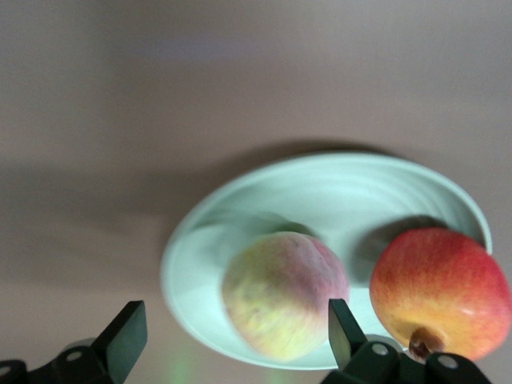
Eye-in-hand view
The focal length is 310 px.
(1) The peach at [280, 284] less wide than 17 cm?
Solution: Yes.
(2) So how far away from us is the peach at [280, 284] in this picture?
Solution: 169 mm.
